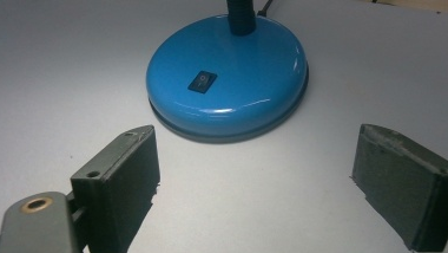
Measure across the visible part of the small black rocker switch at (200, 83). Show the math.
Real size ≈ 2.1 cm
Opposite edges: (194, 92), (210, 72)
Apparent size = √((210 - 194)² + (92 - 72)²) = 26 px
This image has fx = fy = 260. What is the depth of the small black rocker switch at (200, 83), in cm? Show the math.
Distance from the camera = focal length × real size / apparent size = 260 × 2.1 / 26 = 21.0 cm
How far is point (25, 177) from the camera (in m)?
0.200
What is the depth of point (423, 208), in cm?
6.8
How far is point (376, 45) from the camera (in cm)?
23.9
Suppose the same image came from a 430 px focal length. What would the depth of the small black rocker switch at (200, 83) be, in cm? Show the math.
Distance from the camera = focal length × real size / apparent size = 430 × 2.1 / 26 = 34.7 cm
